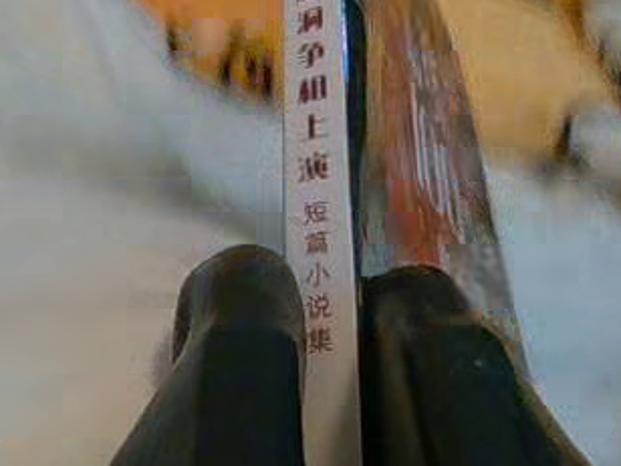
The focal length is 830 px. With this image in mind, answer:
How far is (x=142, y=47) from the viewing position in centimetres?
36.1

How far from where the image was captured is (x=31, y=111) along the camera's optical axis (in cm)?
30.0

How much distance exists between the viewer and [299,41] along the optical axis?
103mm

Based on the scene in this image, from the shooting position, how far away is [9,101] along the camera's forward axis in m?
0.30

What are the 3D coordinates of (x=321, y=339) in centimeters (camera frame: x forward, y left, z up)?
(8.5, -0.1, -1.1)

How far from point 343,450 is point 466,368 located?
0.02 metres

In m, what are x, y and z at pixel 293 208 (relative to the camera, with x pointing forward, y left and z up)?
(0.093, 0.002, 0.003)

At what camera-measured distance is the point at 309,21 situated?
103 millimetres

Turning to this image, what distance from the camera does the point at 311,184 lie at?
0.09 metres

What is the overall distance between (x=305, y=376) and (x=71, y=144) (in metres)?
0.24

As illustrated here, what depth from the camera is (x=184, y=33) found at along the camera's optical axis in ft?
1.22

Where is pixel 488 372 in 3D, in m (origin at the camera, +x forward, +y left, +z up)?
(0.070, -0.015, -0.012)

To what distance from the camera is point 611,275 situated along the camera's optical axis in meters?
0.38

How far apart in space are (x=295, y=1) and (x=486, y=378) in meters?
0.06

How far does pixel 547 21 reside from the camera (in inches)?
18.49

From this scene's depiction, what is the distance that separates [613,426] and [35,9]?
29.7 centimetres
